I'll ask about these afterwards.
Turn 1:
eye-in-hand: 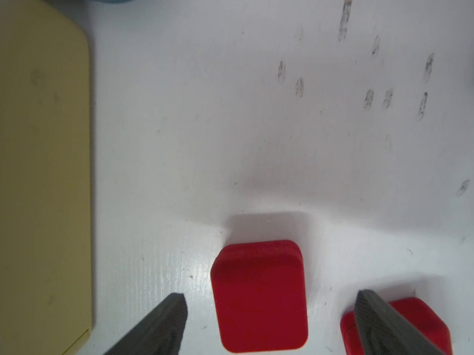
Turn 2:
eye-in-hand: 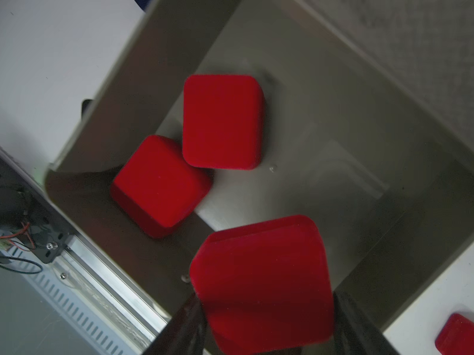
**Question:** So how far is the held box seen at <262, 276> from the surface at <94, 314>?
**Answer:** 15.6in.

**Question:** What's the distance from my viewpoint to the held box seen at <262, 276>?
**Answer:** 3.2in.

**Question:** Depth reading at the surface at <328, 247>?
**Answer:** 5.7in.

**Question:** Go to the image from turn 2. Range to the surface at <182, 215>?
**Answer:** 6.0in.

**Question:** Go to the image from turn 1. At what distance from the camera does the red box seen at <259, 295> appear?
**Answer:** 4.4in.

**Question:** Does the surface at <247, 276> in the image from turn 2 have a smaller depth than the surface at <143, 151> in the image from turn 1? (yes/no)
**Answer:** Yes.

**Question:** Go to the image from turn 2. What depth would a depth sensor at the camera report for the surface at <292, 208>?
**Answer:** 5.9in.

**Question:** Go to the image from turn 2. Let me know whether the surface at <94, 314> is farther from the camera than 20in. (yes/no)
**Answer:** No.

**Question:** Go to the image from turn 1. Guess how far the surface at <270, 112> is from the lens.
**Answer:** 4.6in.

